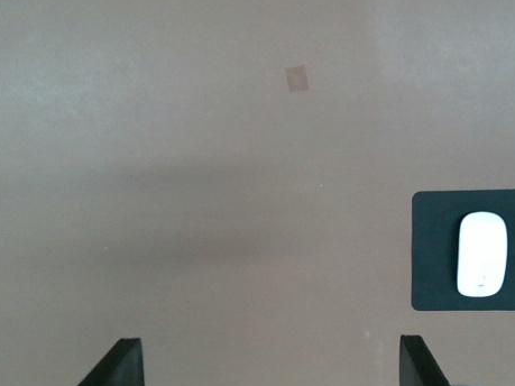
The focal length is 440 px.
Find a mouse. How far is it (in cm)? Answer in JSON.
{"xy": [483, 254], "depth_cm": 54.8}
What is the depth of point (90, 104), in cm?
55.8
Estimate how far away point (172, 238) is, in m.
0.584
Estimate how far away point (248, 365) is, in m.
0.612
